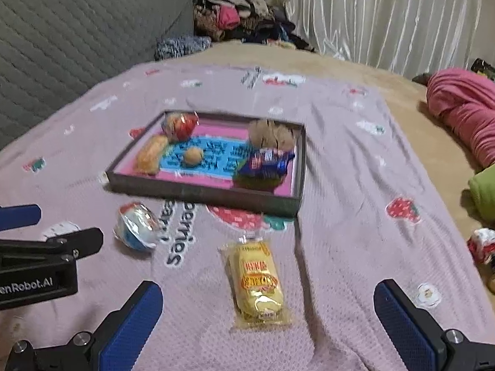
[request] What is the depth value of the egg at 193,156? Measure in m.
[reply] That's 0.40 m.
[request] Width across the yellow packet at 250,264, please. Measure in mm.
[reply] The yellow packet at 250,264: about 46 mm.
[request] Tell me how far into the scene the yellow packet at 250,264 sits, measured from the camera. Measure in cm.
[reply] Somewhere near 25 cm.
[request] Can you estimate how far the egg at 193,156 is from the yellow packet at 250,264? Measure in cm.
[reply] Roughly 23 cm in a straight line.
